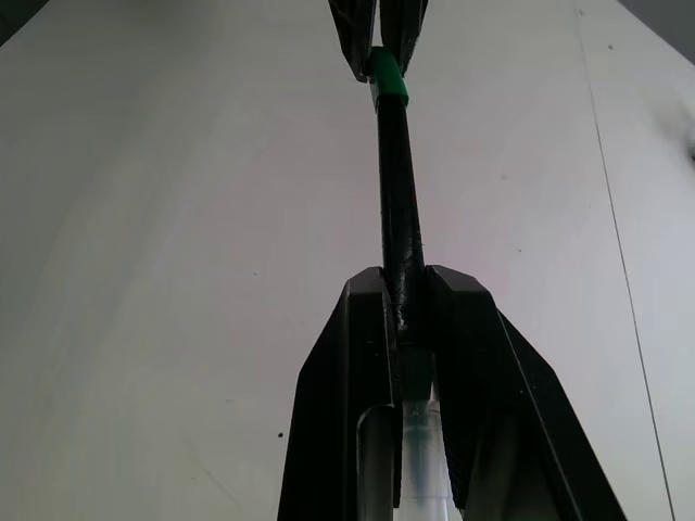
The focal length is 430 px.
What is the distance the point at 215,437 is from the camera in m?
0.145

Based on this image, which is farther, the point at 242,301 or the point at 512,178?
the point at 512,178

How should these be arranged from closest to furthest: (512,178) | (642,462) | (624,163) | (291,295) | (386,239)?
1. (386,239)
2. (291,295)
3. (642,462)
4. (512,178)
5. (624,163)

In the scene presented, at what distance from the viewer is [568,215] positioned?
32.4cm

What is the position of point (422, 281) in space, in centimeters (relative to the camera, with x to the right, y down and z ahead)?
(1.7, 0.5, 9.2)

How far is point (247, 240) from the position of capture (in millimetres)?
187

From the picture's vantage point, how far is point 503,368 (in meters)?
0.063

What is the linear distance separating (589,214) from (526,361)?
1.075 feet

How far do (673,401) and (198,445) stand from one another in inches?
11.85

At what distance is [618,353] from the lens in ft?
0.898

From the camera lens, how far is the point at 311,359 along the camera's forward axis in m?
0.067

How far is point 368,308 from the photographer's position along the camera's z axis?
7.2 centimetres

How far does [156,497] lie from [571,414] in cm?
12.4

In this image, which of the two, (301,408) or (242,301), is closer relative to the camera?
(301,408)

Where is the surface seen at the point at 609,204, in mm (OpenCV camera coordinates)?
(230, -48, 364)

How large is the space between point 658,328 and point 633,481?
0.428 ft

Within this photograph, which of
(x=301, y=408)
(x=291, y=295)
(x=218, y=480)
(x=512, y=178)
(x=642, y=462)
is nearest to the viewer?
(x=301, y=408)

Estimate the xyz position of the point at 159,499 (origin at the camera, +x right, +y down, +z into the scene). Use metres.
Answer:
(-0.056, 0.074, 0.130)

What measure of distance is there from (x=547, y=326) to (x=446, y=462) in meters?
0.204

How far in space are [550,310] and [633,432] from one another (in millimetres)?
83

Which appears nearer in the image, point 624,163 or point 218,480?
point 218,480

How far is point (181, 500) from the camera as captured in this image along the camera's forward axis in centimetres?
13.2

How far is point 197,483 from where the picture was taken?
137 millimetres
